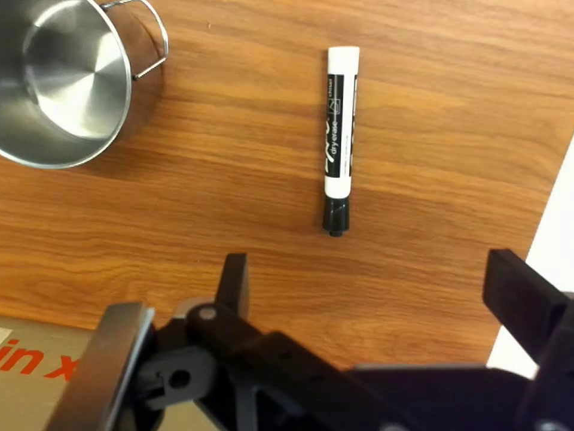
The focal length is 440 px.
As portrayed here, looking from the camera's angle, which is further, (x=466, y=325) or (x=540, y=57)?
(x=466, y=325)

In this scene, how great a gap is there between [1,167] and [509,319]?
0.332m

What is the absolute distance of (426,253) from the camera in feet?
1.047

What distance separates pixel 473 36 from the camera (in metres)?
0.271

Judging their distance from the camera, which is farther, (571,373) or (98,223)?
(98,223)

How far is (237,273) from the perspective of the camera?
0.139m

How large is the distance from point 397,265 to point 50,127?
0.828ft

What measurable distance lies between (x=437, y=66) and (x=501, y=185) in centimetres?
9.3

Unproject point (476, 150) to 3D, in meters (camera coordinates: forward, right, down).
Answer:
(0.293, 0.128, -0.044)

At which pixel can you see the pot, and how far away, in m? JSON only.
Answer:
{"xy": [68, 78], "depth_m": 0.285}

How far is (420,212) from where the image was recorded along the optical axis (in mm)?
310

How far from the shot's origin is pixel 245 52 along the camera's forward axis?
0.281 m

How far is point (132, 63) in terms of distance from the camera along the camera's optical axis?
0.222m

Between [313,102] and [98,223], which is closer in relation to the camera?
[313,102]

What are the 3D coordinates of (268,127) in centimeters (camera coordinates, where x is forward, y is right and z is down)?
(29.6, -1.3, -5.9)

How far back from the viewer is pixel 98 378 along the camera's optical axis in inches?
3.58

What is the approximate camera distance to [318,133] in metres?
0.296

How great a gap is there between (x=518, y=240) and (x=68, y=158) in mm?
300
